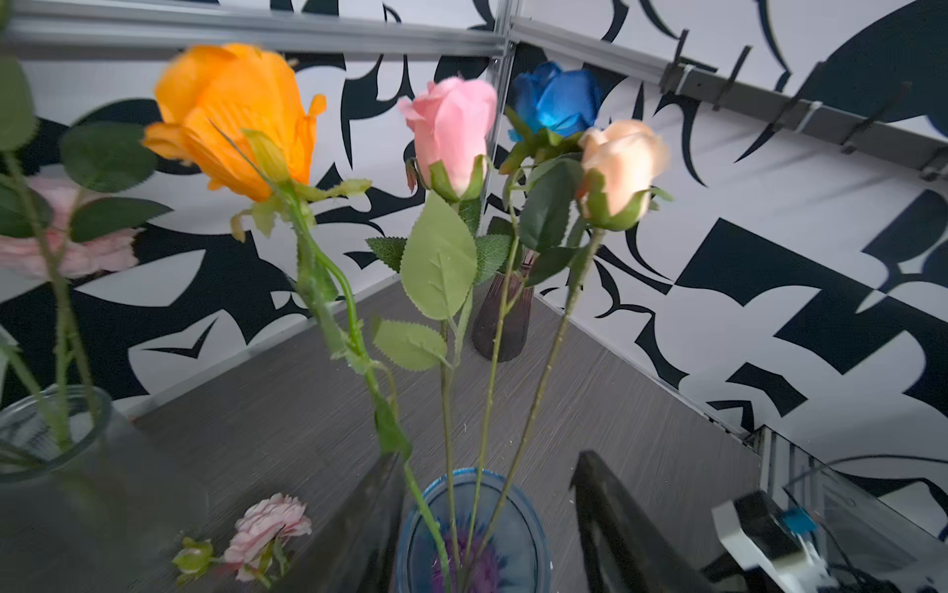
Seen from behind a backlit sign showing this photo, does the peach rose located at (106, 254) appear to the right or left of the green leaf located at (439, 258)?
Right
If the green leaf located at (439, 258) and the peach rose located at (106, 254) were packed in a box in reverse order from how the photo shows them, which side would the green leaf located at (439, 258) be on, right or left?
Left
